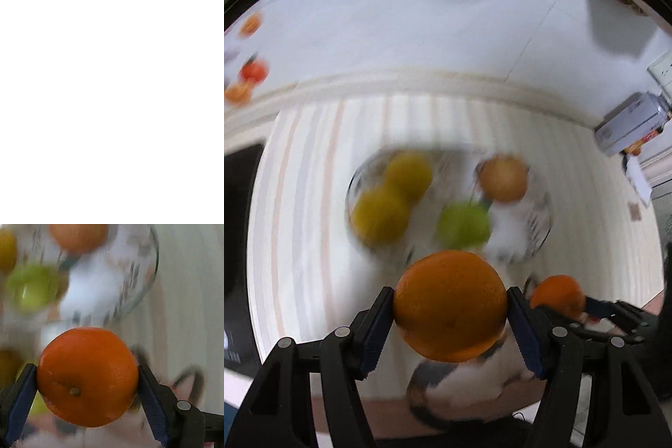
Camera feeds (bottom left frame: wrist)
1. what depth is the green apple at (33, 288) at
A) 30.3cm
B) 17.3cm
B
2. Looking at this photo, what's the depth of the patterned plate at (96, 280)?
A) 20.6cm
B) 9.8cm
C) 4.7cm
A
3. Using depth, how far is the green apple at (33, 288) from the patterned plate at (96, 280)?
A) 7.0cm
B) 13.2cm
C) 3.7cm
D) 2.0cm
A
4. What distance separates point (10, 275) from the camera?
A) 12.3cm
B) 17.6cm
B
